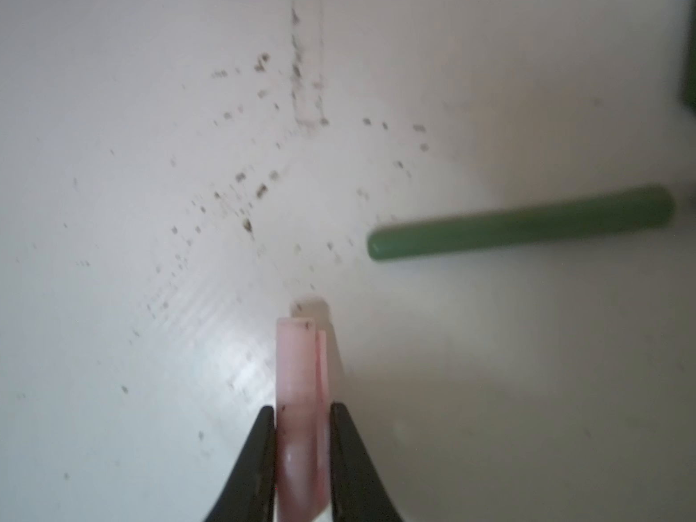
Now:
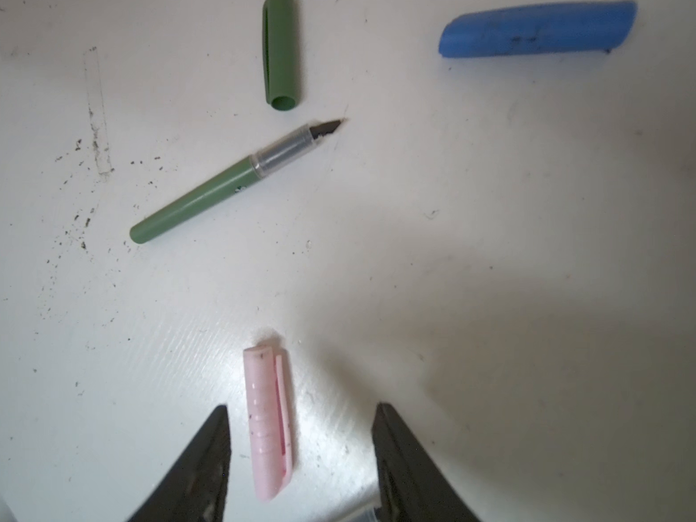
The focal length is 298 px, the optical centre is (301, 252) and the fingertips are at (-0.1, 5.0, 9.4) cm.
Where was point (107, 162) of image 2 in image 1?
[315, 106]
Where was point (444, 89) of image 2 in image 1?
out of view
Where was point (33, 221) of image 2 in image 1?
[158, 162]
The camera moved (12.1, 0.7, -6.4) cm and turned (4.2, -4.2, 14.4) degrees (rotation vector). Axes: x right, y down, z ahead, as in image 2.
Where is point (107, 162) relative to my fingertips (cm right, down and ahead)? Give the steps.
Match in image 1: (315, 106)
Lens distortion: small
With the camera's turn undone = (315, 106) rotated by (-4.2, 4.2, -14.4) degrees = (303, 130)
Parallax in x = 303 - 107 = 196 px
Pixels from centre = 303 - 301 = 2 px
Depth = (focal length × move right - pixels from centre × move ahead) / parallax = (298 × 12.1 - 2 × (-6.4)) / 196 = (3605.8 - (-12.8)) / 196 = 3618.6 / 196 = 18.5 cm
Right of the camera ≈ -12.2 cm
Down from the camera ≈ -5.2 cm
Offset = (right, down, depth) - fingertips = (-12.2, -5.2, 18.5) - (-0.1, 5.0, 9.4) = (-12.1, -10.2, 9.1) cm
Between the fingers? no
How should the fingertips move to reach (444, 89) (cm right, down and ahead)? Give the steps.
Match in image 1: out of view, so can't triangulate
Depth by eye ≈ 12.3 cm
Right of the camera ≈ 5.9 cm
Down from the camera ≈ -6.3 cm
Offset = (right, down, depth) - fingertips = (5.9, -6.3, 12.3) - (-0.1, 5.0, 9.4) = (6.0, -11.3, 2.9) cm
Between the fingers? no
